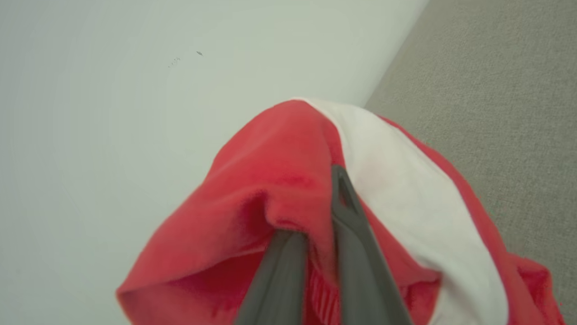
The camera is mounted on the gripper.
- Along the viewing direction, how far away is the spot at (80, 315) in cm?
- 37 cm
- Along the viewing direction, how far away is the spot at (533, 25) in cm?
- 27 cm
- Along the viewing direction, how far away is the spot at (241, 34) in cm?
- 38 cm
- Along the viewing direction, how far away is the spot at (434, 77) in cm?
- 34 cm
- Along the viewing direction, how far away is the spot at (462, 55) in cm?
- 32 cm
